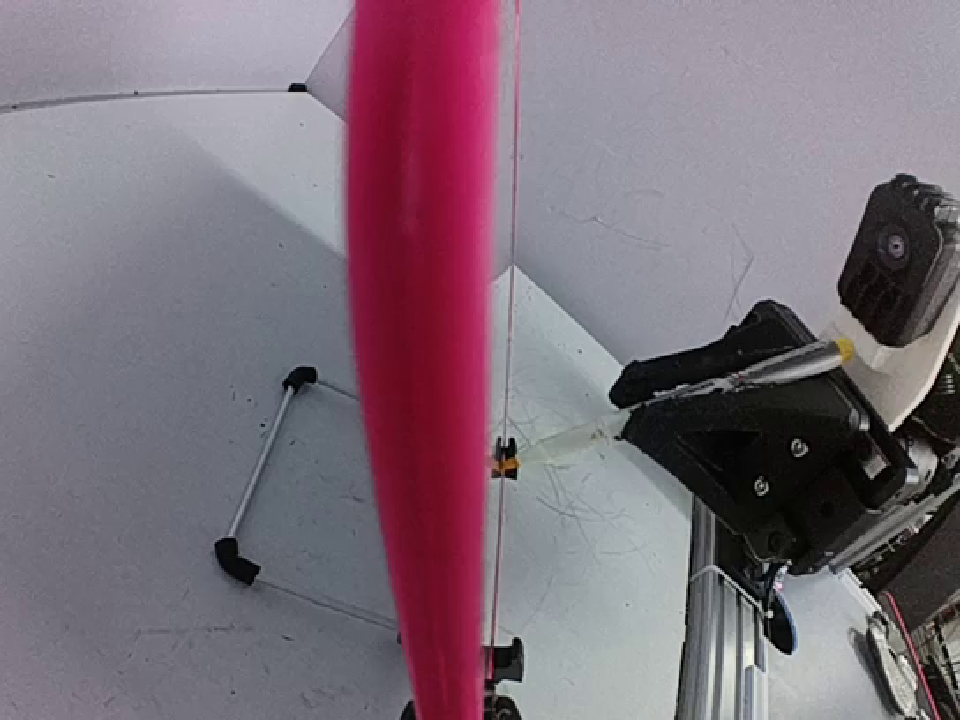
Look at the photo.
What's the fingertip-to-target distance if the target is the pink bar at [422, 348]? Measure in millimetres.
80 mm.
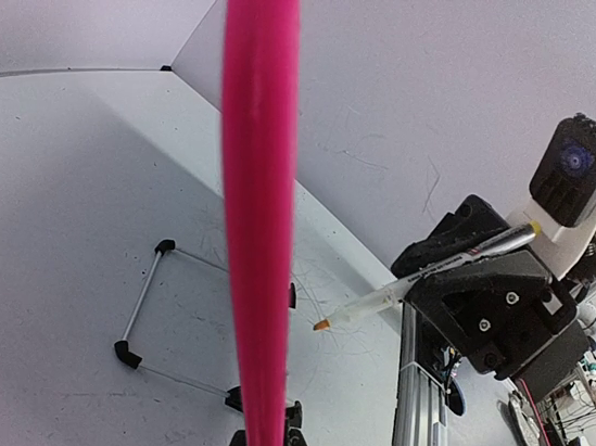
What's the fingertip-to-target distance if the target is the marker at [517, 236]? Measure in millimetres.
160 mm.
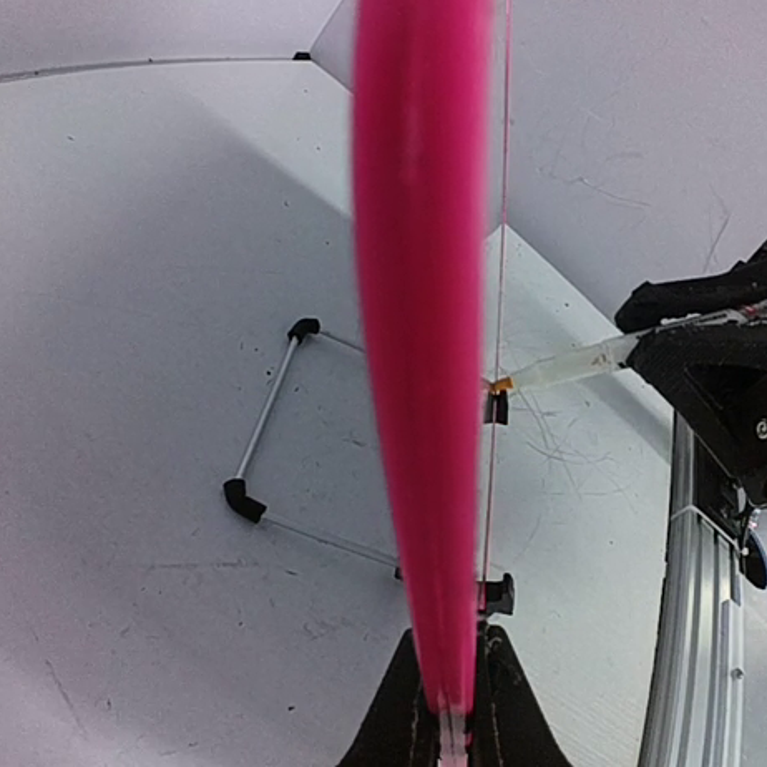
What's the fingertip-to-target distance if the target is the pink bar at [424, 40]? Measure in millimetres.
95 mm.
